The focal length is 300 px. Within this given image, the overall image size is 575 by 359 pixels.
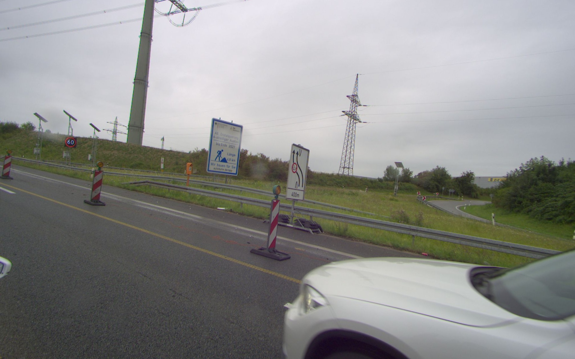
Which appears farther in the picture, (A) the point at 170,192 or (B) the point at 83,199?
(A) the point at 170,192

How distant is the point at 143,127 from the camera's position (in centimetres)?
7939

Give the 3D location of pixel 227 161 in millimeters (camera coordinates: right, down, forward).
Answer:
(-5120, -2105, 24592)

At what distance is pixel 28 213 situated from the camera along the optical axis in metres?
7.36

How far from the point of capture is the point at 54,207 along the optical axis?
28.8 feet

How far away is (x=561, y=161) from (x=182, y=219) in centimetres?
5536

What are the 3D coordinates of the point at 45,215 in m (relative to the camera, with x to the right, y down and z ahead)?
(-6.04, 0.68, 7.34)

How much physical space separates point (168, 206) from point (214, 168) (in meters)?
11.2

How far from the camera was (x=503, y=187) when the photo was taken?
5215 centimetres

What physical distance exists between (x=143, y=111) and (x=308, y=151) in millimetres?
79770

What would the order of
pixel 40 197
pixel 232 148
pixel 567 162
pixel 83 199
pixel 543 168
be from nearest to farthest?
pixel 40 197, pixel 83 199, pixel 232 148, pixel 543 168, pixel 567 162

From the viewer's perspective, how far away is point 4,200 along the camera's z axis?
8.83 m

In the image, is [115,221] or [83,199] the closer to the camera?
[115,221]

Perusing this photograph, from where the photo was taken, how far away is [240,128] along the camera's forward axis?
25202 millimetres

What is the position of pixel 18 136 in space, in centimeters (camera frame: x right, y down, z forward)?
(-6567, -1183, 7174)

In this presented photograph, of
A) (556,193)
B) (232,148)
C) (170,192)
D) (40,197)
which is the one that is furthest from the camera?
(556,193)

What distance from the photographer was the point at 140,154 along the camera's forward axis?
62.7 m

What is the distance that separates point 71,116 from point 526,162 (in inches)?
2495

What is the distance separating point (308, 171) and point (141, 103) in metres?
80.0

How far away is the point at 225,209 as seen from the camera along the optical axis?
1414 cm

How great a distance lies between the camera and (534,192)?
3631 centimetres

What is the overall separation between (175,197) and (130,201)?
386cm

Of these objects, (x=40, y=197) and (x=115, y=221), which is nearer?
(x=115, y=221)
